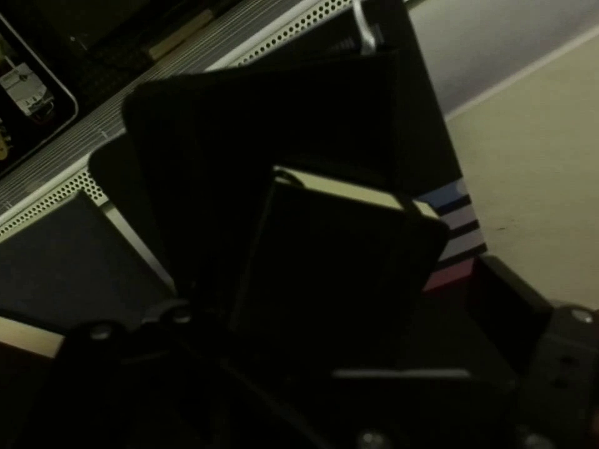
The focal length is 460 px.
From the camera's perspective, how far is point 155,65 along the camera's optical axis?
1093 mm

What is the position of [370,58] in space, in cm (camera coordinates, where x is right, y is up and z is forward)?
(2.3, 5.4, 15.1)

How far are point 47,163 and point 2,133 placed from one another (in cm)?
13.2

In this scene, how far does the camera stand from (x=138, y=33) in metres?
1.078

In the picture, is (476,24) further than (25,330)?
Yes

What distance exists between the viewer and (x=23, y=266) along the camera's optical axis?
0.637 ft

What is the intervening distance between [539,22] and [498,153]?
0.059 metres

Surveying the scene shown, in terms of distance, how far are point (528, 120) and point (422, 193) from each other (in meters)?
0.050

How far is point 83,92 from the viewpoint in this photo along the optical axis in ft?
3.645

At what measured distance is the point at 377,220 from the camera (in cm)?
15.3

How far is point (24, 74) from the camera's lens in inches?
41.58

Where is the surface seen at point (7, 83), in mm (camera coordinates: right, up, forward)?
(-710, 342, 1060)

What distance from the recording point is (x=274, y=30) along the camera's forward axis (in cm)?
33.7

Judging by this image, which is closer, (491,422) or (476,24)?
(491,422)

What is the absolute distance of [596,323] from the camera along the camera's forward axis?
119 millimetres

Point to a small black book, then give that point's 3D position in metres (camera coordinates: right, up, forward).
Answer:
[340,249], at (0.014, -0.008, 0.155)

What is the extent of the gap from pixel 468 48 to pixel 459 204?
0.077m
